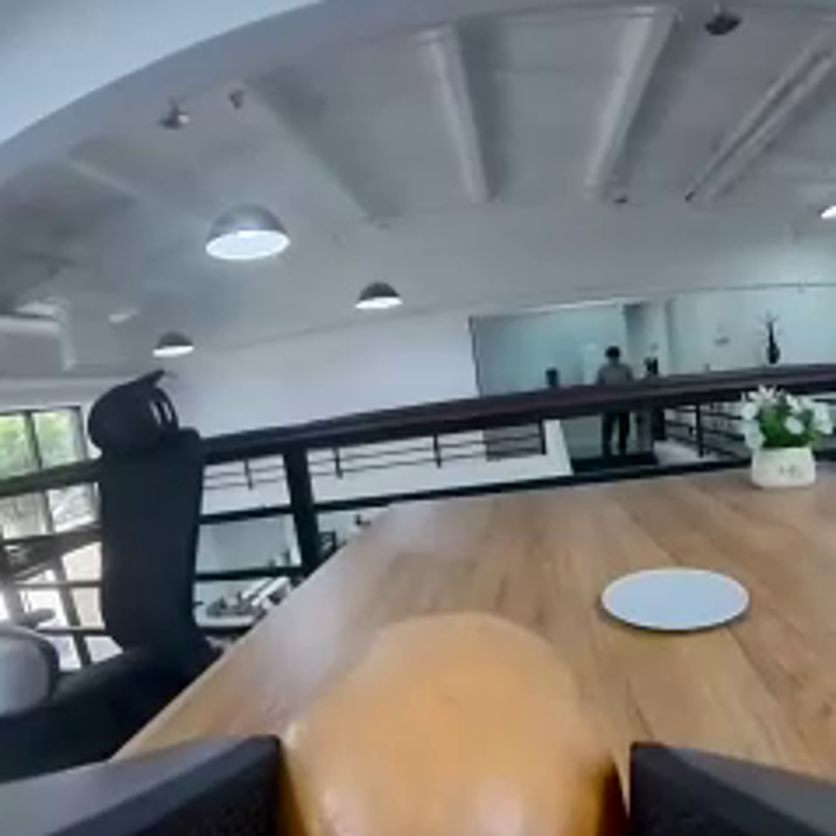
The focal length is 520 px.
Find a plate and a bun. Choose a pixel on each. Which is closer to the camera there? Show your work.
Plate: pixel (673, 599), depth ≈ 54.0 cm
Bun: pixel (456, 816), depth ≈ 7.3 cm
Compare the depths: 7.3 < 54.0
Closer: bun
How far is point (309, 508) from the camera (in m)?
1.441
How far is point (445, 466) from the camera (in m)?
6.911
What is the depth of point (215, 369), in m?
6.676
